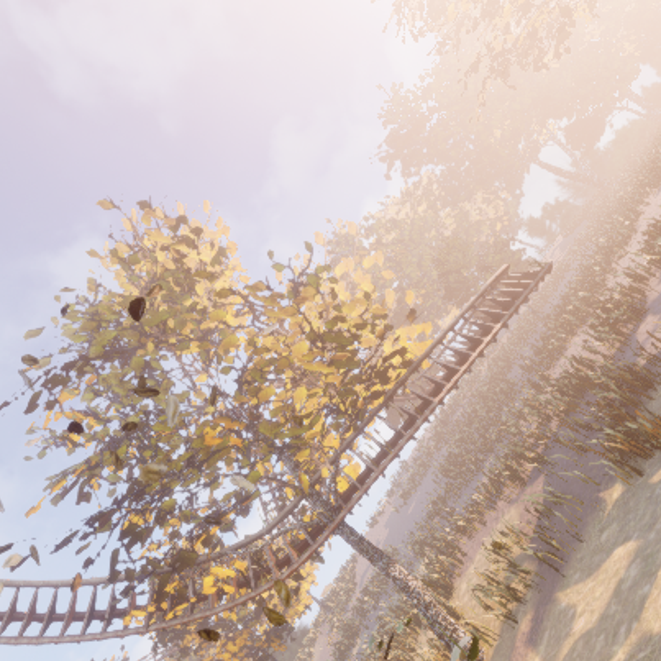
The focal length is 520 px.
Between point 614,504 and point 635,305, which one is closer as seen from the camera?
point 614,504

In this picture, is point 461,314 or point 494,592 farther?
point 461,314

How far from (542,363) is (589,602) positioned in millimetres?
24648

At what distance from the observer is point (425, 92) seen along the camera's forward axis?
228 feet

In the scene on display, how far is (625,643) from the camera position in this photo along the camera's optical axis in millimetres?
8828

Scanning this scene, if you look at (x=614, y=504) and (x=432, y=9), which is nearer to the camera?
(x=614, y=504)

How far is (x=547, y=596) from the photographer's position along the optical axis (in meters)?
15.2

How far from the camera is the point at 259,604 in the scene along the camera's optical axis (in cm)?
2219

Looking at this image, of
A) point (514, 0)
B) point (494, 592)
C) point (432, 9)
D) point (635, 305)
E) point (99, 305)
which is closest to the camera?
point (494, 592)

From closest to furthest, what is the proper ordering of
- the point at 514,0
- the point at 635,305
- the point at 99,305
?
the point at 99,305 < the point at 635,305 < the point at 514,0

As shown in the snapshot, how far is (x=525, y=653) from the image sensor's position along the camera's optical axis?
14169mm

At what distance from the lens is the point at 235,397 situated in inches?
650

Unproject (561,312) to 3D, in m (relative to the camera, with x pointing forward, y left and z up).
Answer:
(37.34, -16.31, 1.24)

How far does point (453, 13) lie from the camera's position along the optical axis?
2970 centimetres

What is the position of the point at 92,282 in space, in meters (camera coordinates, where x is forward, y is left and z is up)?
(19.95, 9.11, 1.80)

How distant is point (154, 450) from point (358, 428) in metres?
8.21

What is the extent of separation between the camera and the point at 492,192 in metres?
72.4

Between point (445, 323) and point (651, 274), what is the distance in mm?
53112

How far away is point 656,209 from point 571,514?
2274 centimetres

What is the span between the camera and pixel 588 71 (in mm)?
59870

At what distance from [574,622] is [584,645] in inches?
67.3

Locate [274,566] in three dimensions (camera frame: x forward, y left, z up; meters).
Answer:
(20.24, 2.19, -9.17)

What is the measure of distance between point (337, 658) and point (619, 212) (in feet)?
143
